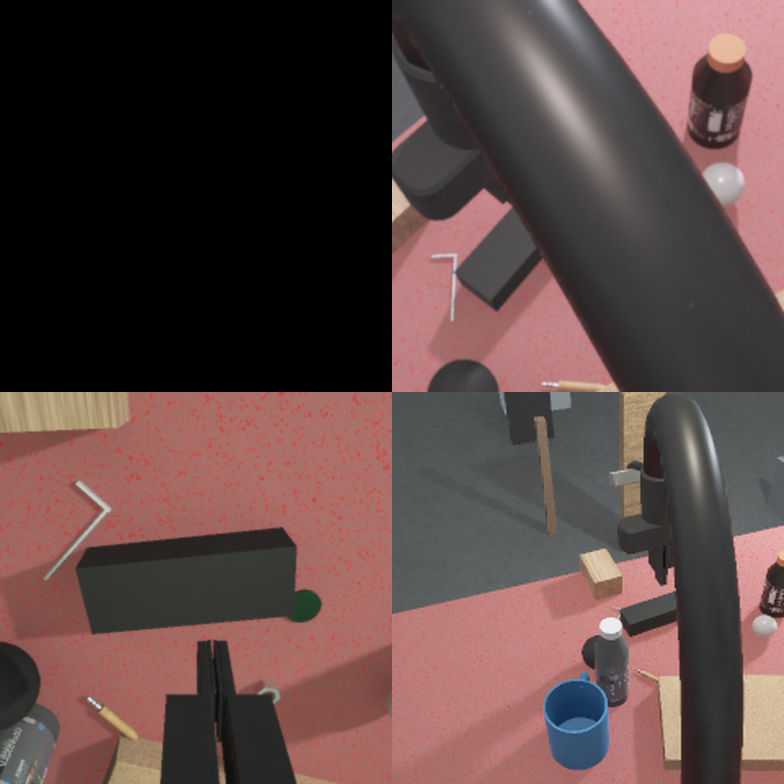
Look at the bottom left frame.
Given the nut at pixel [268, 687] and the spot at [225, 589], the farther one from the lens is the nut at pixel [268, 687].
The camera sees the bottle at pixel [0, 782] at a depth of 0.227 metres.
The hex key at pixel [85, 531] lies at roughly 0.225 metres from the camera.
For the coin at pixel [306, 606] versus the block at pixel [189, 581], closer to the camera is the block.
